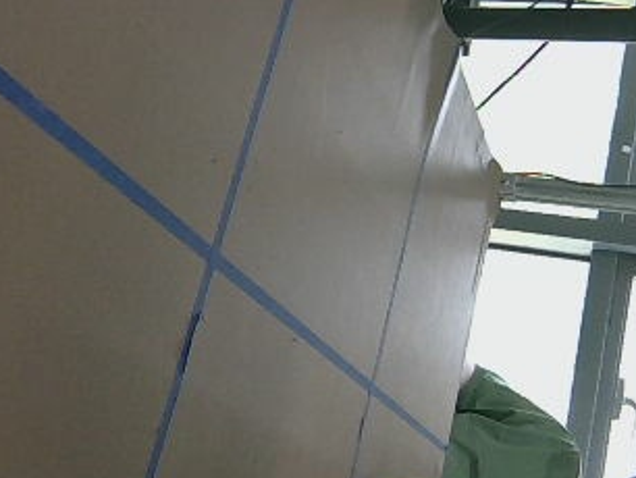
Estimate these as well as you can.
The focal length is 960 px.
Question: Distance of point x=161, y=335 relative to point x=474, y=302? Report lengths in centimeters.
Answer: 85.5 cm

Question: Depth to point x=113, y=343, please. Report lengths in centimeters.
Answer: 51.8 cm

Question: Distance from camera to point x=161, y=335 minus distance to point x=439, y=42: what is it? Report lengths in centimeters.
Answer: -45.8 cm

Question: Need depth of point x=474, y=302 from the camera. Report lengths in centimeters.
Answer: 136.1 cm

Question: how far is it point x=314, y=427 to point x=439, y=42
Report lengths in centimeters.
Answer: 43.6 cm

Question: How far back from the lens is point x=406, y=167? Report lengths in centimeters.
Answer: 97.2 cm

